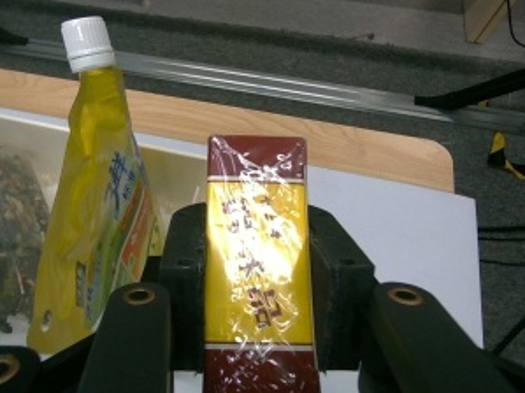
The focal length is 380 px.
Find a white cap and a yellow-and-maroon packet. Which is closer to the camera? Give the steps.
White cap: at (90, 55), depth ≈ 16.5 cm
Yellow-and-maroon packet: at (260, 372), depth ≈ 8.4 cm
Compare the depths: 8.4 < 16.5
Answer: yellow-and-maroon packet
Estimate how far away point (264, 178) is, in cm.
9.7
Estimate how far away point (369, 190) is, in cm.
36.5
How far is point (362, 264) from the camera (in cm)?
7.6
